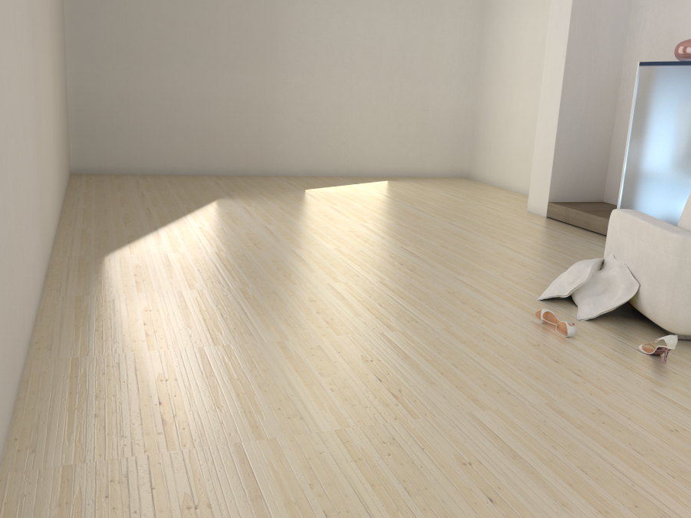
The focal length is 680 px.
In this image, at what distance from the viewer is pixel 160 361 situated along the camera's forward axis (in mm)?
2995

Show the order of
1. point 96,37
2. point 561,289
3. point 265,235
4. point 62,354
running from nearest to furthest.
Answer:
point 62,354 < point 561,289 < point 265,235 < point 96,37

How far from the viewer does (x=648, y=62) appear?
5694 millimetres

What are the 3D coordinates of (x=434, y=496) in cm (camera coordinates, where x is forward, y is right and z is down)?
(210, 27, 73)

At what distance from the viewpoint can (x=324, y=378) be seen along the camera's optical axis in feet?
9.53

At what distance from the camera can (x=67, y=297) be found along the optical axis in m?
3.76

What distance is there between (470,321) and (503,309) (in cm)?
33

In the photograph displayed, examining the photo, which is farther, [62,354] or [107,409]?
[62,354]

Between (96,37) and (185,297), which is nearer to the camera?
(185,297)

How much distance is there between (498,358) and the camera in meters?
3.21

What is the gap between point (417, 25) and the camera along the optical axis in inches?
364

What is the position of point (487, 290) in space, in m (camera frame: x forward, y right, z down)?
(4.33, 0.90, 0.20)

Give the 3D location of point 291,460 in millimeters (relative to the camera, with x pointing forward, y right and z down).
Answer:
(2260, -175, 662)

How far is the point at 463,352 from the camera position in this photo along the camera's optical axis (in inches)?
128

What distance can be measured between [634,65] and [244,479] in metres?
6.21

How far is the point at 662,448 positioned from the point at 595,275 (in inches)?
69.5

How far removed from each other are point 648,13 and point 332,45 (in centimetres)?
393

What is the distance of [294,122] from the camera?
29.6 feet

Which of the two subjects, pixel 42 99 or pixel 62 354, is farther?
pixel 42 99

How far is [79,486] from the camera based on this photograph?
2.07m

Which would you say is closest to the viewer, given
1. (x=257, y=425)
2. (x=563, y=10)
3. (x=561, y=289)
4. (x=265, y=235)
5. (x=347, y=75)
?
(x=257, y=425)

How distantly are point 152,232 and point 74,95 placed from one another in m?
3.55

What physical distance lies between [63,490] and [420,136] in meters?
8.22
